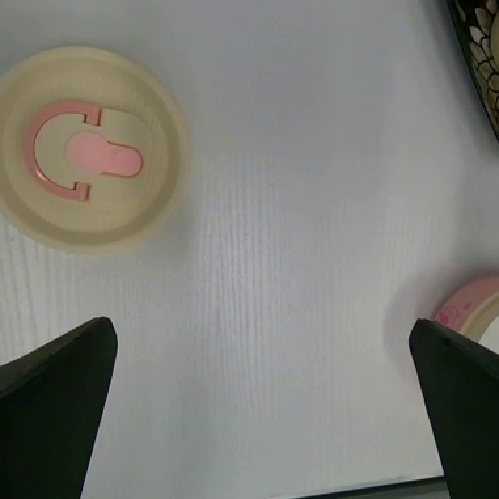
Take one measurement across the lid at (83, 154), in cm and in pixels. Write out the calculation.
Actual size ≈ 11.4 cm
Edges: (83, 47), (83, 252)
Size in the image = 252 - 47 = 205 px
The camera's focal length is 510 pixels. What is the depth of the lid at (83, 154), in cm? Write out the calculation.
Distance from the camera = focal length · actual size / size in the image = 510 · 11.4 / 205 = 28.4 cm
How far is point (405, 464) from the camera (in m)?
0.405
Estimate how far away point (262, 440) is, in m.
0.368
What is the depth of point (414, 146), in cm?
35.7
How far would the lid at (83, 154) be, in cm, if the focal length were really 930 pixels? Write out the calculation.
Distance from the camera = focal length · actual size / size in the image = 930 · 11.4 / 205 = 51.7 cm
